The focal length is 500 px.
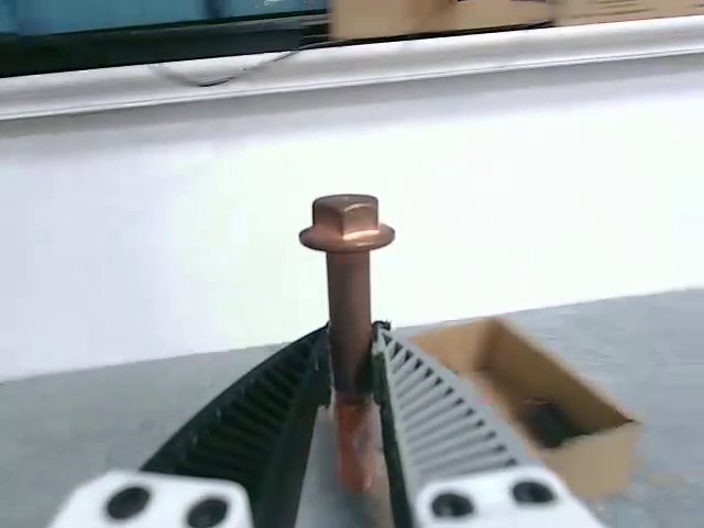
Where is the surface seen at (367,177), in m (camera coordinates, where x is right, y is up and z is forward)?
(0.014, 0.080, 0.460)

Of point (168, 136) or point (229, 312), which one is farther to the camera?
point (229, 312)

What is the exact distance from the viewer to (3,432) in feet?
1.332

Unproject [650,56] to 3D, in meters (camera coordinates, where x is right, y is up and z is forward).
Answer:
(0.265, 0.184, 0.441)

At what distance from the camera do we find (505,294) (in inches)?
20.42

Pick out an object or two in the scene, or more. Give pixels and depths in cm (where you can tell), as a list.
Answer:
- copper bolt (348,275): 11.2 cm
- cardboard box (571,439)

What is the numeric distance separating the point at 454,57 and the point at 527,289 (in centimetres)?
24.7

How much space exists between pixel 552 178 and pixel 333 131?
0.219 m

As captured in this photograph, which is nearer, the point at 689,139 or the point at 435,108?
the point at 435,108

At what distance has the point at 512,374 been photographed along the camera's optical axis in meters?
0.387

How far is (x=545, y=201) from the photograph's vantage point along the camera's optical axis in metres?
0.492

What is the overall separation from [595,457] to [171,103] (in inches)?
15.88

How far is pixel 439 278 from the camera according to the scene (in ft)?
1.649

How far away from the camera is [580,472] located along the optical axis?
29.1cm

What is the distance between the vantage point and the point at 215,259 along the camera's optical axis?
464mm

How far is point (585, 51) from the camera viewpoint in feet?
1.395

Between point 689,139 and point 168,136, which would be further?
point 689,139

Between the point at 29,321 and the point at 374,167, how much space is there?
34.8 cm
